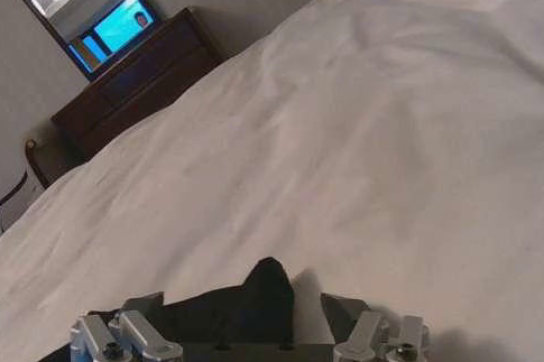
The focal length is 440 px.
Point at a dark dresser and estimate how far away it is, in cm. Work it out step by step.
Pixel: (178, 53)
Endpoints: (71, 142), (205, 31)
Apparent span = √((205 − 71)² + (142 − 31)²) = 174 px
True span ≈ 115.1 cm
Depth = focal length × true span ÷ apparent span = 440 × 115.1 ÷ 174 = 291.1 cm
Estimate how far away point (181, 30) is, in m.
2.638
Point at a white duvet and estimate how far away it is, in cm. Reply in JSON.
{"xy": [390, 146], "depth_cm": 28.8}
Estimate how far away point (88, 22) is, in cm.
308.5
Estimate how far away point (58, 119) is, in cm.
289.9
